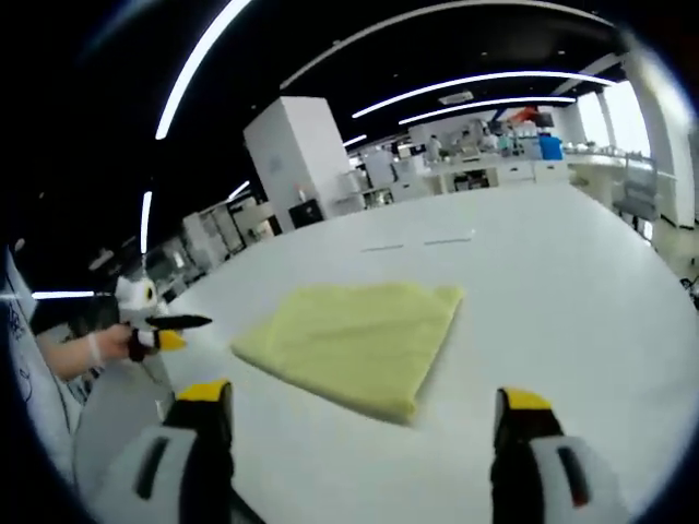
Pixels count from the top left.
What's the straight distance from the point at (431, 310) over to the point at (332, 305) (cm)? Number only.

16.4

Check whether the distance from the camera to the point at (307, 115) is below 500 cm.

yes

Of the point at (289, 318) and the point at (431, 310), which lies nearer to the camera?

point at (431, 310)

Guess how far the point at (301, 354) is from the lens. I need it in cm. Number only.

29.9

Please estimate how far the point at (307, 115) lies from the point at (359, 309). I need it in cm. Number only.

343.1

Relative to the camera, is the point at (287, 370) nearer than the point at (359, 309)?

yes

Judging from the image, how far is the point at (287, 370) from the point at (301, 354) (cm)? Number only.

3.1

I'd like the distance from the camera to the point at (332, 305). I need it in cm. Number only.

37.3

